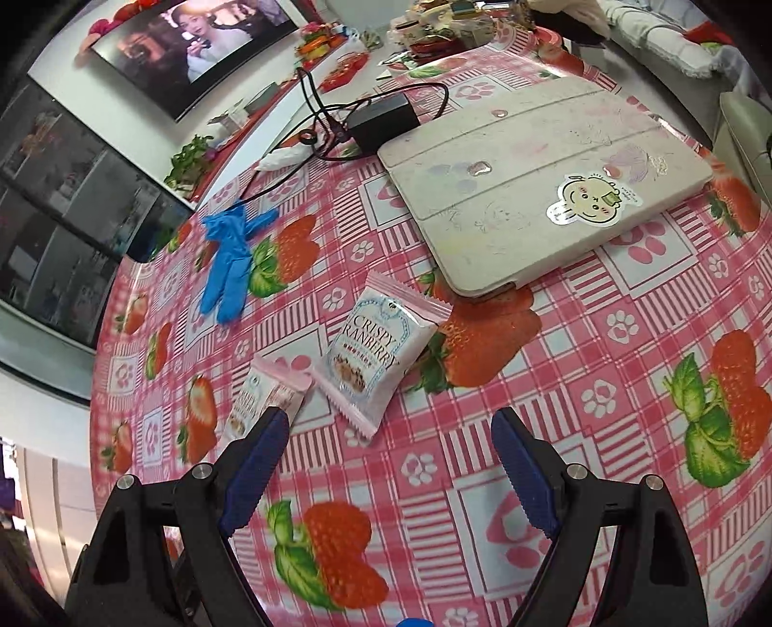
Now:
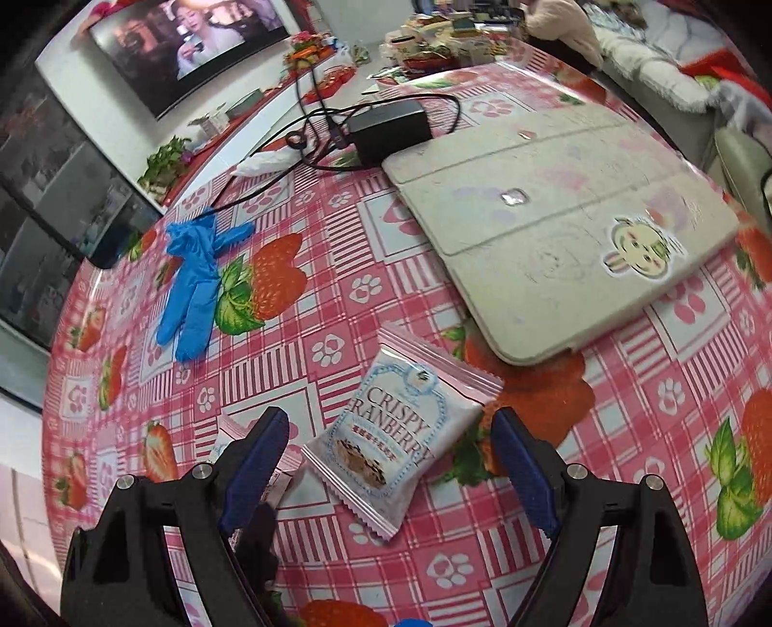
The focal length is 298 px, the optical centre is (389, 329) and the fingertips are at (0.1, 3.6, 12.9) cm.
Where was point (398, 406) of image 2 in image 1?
[375, 328]
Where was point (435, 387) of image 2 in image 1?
[401, 312]
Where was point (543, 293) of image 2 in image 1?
[493, 241]
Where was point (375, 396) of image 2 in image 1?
[359, 322]
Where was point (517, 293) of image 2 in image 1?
[471, 243]
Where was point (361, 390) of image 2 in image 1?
[349, 318]
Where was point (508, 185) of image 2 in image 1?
[475, 159]
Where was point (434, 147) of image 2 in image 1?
[419, 133]
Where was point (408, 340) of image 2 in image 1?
[387, 283]
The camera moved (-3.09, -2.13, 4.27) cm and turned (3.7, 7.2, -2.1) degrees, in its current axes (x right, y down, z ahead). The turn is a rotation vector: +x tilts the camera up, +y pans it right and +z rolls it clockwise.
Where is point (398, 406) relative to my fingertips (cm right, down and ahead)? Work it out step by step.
Same point in image 1: (375, 328)
Lens distortion: small
With the camera's turn undone = (375, 328) rotated by (-3.7, -7.2, 2.1) degrees = (337, 346)
Shift in x = 337 - 398 = -61 px
Pixels from centre = 337 - 389 = -52 px
Depth = (focal length · move right - pixels from centre · move ahead) / shift = (298 · (-3.09) - (-52) · 4.27) / (-61) = (-920.82 - (-222.04)) / (-61) = -698.78 / (-61) = 11.5 cm
Right of the camera = (x - centre x) · depth / focal length = (398 - 389) · 11.5 / 298 = 0.3 cm
Down from the camera = (y - centre y) · depth / focal length = (406 - 329) · 11.5 / 298 = 3.0 cm
Offset = (right, down, depth) - fingertips = (0.3, 3.0, 11.5) - (0.1, 3.6, 12.9) = (0.2, -0.6, -1.4) cm
Between the fingers? yes
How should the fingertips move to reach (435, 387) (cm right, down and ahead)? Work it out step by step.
Same point in image 1: (401, 312)
Lens distortion: small
With the camera's turn undone = (401, 312) rotated by (-3.7, -7.2, 2.1) degrees = (364, 331)
Shift in x = 364 - 435 = -71 px
Pixels from centre = 364 - 389 = -25 px
Depth = (focal length · move right - pixels from centre · move ahead) / shift = (298 · (-3.09) - (-25) · 4.27) / (-71) = (-920.82 - (-106.75)) / (-71) = -814.07 / (-71) = 11.5 cm
Right of the camera = (x - centre x) · depth / focal length = (435 - 389) · 11.5 / 298 = 1.8 cm
Down from the camera = (y - centre y) · depth / focal length = (387 - 329) · 11.5 / 298 = 2.2 cm
Offset = (right, down, depth) - fingertips = (1.8, 2.2, 11.5) - (0.1, 3.6, 12.9) = (1.7, -1.4, -1.4) cm
Between the fingers? maybe
